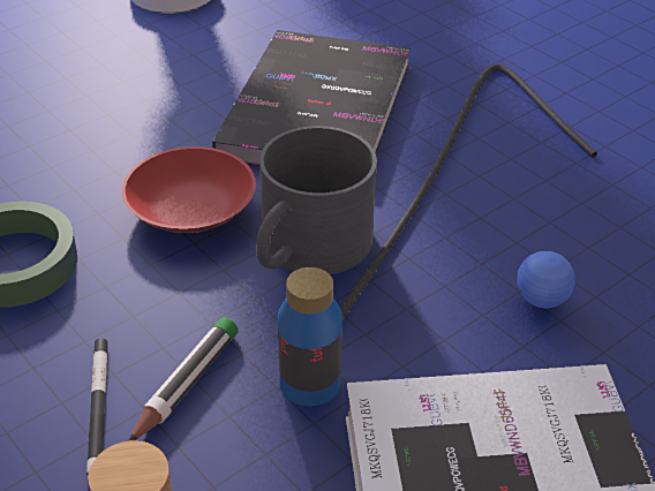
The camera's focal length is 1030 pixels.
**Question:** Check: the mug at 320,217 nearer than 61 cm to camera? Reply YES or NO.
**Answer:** NO.

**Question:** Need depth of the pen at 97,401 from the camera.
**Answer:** About 69.7 cm.

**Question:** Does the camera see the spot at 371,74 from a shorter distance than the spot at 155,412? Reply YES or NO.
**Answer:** NO.

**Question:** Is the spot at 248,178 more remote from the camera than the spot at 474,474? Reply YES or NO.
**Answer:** YES.

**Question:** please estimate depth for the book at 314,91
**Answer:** About 97.1 cm.

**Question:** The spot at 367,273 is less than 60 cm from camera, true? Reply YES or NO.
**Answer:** NO.

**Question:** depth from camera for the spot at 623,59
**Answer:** About 105.8 cm.

